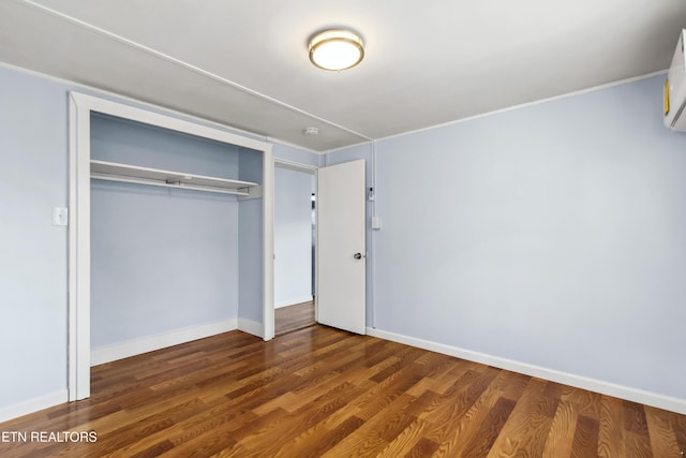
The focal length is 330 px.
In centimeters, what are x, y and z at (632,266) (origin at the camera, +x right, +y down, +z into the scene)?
(221, 29, 254)

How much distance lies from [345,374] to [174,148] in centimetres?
306

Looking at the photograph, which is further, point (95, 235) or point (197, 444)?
point (95, 235)

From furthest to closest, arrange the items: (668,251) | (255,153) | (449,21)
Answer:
(255,153), (668,251), (449,21)

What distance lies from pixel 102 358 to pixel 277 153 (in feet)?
9.31

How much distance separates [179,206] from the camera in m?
3.80

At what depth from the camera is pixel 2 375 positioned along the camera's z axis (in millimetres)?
2270

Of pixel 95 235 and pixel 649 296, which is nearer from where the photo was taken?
pixel 649 296

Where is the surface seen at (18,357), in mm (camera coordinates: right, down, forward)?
(-2271, 901, 2332)

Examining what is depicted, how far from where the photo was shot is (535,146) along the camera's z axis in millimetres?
2975

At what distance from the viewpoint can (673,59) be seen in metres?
1.92

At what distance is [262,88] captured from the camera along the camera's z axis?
2717mm

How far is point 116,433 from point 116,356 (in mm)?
1428

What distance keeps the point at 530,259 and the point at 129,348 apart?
3977 mm

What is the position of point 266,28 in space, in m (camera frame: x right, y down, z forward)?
(-0.44, -1.16, 1.92)

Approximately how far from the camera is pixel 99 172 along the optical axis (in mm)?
3113

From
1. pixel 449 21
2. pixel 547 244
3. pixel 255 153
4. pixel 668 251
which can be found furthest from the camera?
pixel 255 153

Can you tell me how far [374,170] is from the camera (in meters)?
4.16

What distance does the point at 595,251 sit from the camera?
268 cm

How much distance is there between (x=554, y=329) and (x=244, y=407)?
2609 mm

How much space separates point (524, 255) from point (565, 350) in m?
0.84

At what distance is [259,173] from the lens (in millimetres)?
4043

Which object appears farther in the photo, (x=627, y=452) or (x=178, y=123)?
(x=178, y=123)
